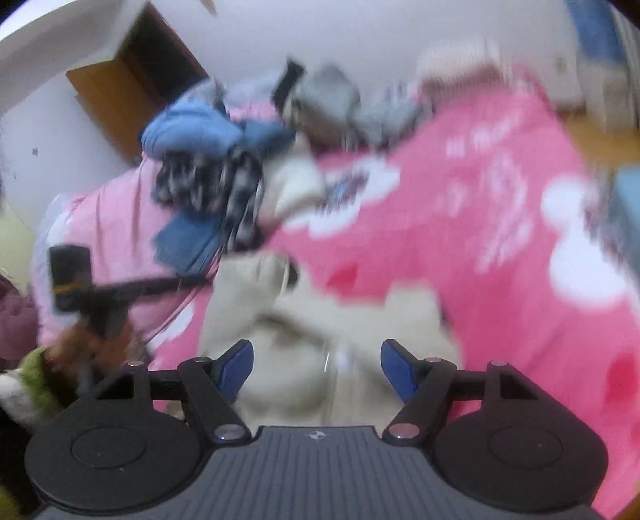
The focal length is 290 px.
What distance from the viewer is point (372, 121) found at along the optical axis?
1.946ft

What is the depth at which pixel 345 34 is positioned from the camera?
1.315 m

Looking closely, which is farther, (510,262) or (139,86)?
(139,86)

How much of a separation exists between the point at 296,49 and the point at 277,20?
25.0 centimetres

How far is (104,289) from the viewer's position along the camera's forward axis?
0.815ft

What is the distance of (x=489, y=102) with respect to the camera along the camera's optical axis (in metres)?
0.499

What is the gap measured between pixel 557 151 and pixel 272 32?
189.0cm

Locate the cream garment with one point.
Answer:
(320,332)

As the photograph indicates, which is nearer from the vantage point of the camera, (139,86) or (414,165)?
(414,165)

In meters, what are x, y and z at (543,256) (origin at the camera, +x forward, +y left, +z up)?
(0.241, -0.232, 0.019)

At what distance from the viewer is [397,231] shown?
40.4 centimetres

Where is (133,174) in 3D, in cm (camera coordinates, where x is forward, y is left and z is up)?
(73.9, 55.7, 30.4)

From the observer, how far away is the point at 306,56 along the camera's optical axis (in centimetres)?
152.4

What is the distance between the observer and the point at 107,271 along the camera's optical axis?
60.4 cm

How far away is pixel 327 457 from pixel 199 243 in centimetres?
65.4

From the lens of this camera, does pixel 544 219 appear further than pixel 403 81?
No

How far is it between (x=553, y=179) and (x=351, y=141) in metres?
0.493

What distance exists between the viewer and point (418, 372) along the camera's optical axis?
0.317ft
